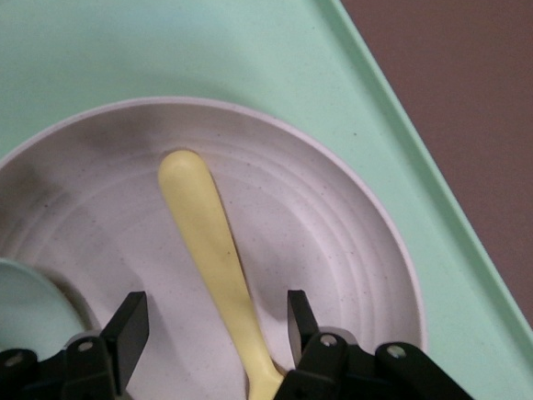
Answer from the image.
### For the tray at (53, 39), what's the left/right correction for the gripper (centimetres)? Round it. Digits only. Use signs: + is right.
-7

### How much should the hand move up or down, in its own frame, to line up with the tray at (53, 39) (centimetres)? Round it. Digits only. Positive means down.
-12

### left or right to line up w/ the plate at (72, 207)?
left

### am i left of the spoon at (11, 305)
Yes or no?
No.

